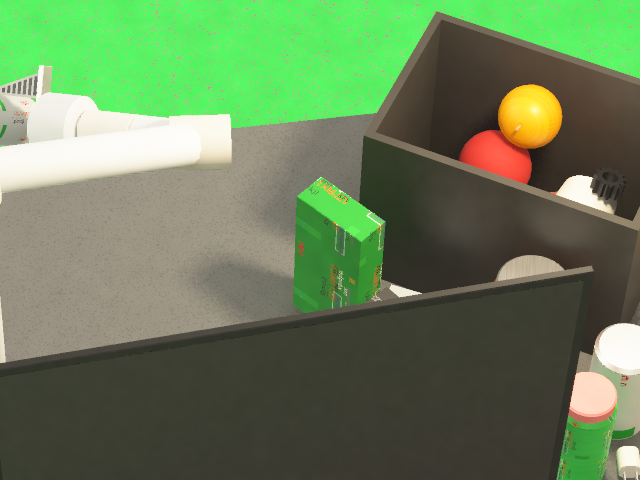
Q: I'm about to grab the gear at pixel [608, 183]. How wide is it? Answer in feet. Just the number.
A: 0.1
Q: what's the real distance the can at pixel [622, 373] to the gear at pixel [608, 183]
Answer in feet. Just the number.
A: 0.7
